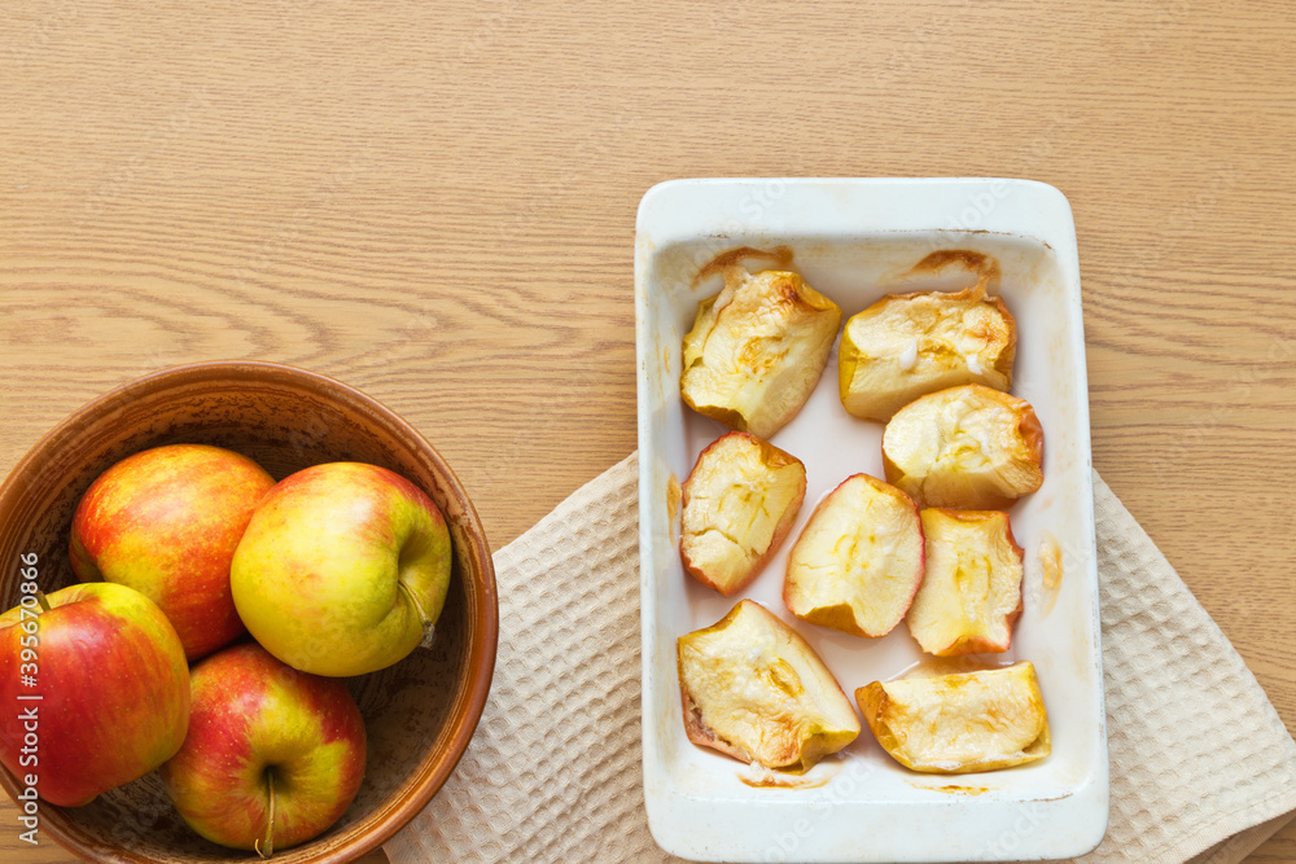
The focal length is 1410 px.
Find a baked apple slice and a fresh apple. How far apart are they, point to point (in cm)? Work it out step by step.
Baked apple slice: at (959, 719), depth: about 53.7 cm
Fresh apple: at (342, 569), depth: about 44.5 cm
Offset across the image: about 22.6 cm
Depth offset = 53.7 - 44.5 = 9.2 cm
Total distance = sqrt(offset across the image^2 + depth offset^2) = sqrt(22.6^2 + 9.2^2) = 24.4 cm
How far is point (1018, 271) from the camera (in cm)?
55.1
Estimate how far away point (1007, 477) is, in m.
0.548
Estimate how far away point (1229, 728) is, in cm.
56.8
